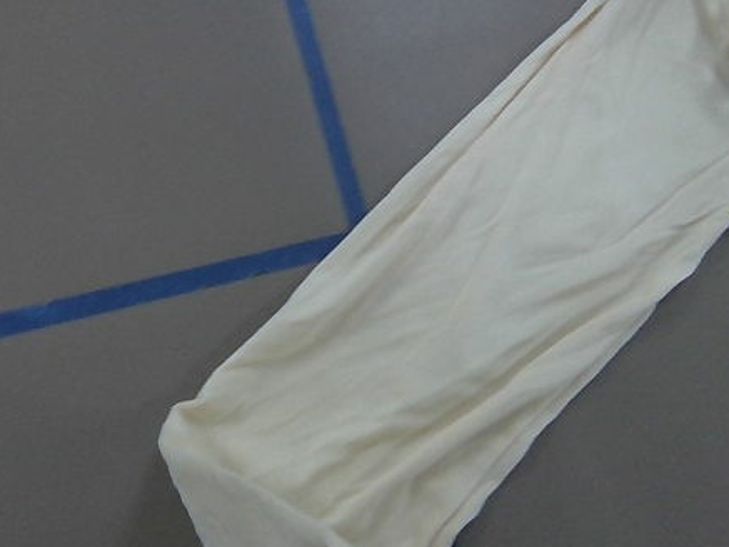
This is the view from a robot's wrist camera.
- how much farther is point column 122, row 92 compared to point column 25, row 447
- Estimated 5.1 centimetres.
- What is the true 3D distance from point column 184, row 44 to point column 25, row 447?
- Approximately 18.6 centimetres.
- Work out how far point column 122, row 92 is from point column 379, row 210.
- About 12.4 centimetres apart.
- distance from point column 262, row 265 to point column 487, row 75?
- Roughly 14.6 centimetres in a straight line.
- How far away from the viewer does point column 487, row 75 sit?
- Point column 487, row 75 sits about 37.5 centimetres away.
